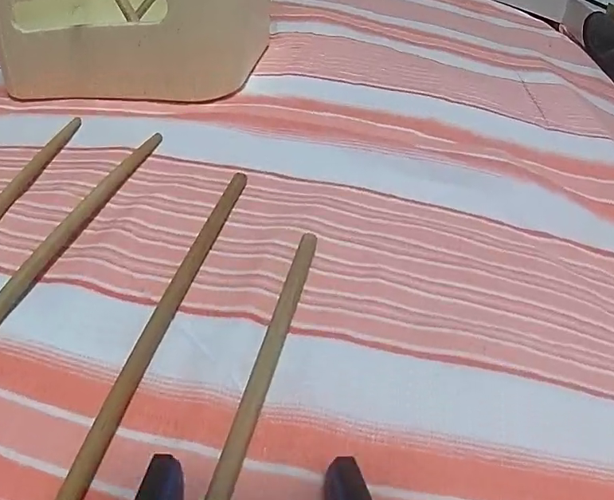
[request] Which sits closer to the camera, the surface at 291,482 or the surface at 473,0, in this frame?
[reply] The surface at 291,482.
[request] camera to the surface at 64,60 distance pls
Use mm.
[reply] Approx. 241 millimetres.
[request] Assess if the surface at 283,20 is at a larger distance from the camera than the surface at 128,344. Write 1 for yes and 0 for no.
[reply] 1
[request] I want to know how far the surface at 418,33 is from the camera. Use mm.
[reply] Approx. 389 millimetres.
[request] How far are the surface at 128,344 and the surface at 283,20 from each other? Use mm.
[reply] Approx. 319 millimetres.
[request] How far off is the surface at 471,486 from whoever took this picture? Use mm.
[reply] Approx. 119 millimetres.
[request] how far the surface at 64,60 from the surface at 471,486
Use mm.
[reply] Approx. 281 millimetres.
